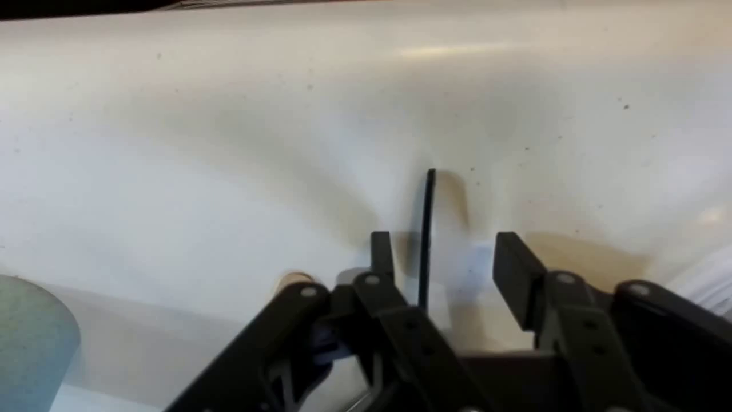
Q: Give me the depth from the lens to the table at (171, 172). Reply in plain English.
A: The distance from the camera to the table at (171, 172) is 14.8 centimetres.
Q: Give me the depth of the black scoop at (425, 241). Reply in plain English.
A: The distance from the camera to the black scoop at (425, 241) is 17.0 centimetres.
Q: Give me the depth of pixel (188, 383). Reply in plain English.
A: The distance from the camera to pixel (188, 383) is 20.0 centimetres.
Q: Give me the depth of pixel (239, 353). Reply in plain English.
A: The distance from the camera to pixel (239, 353) is 9.4 centimetres.
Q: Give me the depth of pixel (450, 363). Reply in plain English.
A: The distance from the camera to pixel (450, 363) is 8.3 centimetres.
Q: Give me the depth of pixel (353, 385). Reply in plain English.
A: The distance from the camera to pixel (353, 385) is 21.2 centimetres.
